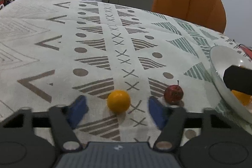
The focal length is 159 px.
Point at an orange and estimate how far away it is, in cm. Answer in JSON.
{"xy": [118, 101], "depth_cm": 15.6}
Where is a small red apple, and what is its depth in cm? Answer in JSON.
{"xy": [173, 94], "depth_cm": 18.4}
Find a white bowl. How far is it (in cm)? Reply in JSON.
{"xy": [224, 60], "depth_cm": 28.3}
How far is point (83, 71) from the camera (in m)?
0.193
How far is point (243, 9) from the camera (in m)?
0.828
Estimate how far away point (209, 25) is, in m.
0.727
